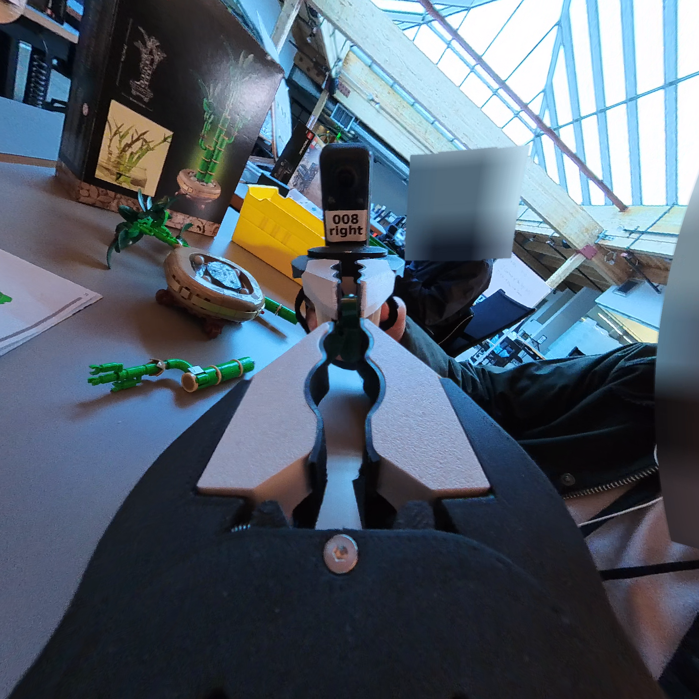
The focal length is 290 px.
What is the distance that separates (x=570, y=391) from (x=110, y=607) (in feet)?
1.506

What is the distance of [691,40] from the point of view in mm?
3479

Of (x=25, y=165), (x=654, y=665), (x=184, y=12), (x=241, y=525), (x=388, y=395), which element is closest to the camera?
(x=241, y=525)

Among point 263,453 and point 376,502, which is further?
point 376,502

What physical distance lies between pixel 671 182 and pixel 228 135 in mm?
7195

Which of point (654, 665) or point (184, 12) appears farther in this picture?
point (184, 12)

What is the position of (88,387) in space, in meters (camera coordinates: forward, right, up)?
(0.193, -0.172, -0.025)

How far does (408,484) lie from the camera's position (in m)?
0.066

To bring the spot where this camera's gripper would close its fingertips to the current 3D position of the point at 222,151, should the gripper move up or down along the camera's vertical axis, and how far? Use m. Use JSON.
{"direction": "up", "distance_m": 0.270}

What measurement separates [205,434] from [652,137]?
7295 mm

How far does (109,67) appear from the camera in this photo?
293 mm

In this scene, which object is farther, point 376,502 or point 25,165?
point 25,165

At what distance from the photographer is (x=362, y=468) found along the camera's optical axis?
289mm

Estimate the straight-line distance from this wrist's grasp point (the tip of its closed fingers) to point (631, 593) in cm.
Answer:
33.5

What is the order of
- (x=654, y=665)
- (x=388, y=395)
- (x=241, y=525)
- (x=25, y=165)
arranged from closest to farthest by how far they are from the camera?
(x=241, y=525), (x=388, y=395), (x=654, y=665), (x=25, y=165)

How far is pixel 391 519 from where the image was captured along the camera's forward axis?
9.48 inches

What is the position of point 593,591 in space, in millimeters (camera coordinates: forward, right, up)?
(49, 41, -40)

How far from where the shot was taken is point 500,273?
12.345 ft

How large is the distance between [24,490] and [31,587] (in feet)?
0.143

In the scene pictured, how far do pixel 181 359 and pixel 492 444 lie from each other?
23.9 cm

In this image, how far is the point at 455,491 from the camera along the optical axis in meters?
0.064

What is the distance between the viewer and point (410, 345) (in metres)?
0.361

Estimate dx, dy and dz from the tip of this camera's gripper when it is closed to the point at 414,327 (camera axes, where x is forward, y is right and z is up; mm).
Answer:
(241, 88, 15)

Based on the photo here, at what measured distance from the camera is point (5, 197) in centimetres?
28.0

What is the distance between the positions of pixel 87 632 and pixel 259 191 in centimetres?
64.3

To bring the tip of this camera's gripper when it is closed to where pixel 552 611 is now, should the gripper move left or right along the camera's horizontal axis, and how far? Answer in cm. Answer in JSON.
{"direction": "right", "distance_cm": 3.1}

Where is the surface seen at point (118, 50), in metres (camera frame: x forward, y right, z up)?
(0.290, -0.228, 0.295)
